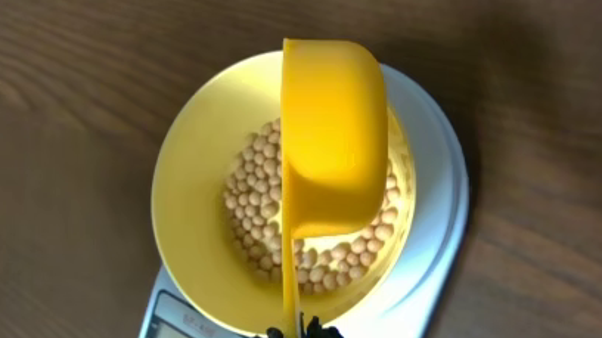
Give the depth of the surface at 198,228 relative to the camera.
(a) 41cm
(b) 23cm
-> b
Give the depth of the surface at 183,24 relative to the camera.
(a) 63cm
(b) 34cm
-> b
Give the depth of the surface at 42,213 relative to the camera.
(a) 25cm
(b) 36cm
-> b
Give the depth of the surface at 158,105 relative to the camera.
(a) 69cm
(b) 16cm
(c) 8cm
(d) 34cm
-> d
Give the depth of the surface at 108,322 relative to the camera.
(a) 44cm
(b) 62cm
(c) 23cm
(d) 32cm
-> d
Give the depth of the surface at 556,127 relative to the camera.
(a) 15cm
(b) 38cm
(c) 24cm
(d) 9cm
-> c
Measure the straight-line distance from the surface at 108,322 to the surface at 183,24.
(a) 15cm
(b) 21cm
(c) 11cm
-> b
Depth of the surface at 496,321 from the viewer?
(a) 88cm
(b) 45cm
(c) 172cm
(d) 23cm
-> d
